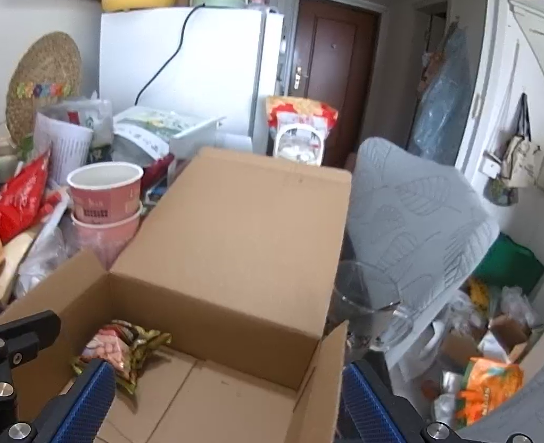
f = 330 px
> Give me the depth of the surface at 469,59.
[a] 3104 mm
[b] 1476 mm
b
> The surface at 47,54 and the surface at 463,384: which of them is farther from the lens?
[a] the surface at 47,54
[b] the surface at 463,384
b
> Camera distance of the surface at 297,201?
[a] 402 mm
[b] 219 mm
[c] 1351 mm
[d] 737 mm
a
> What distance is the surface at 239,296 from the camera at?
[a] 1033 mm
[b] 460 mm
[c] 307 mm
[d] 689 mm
c
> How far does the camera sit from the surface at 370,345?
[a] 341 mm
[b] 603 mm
a
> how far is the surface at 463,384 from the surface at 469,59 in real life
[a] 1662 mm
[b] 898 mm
a
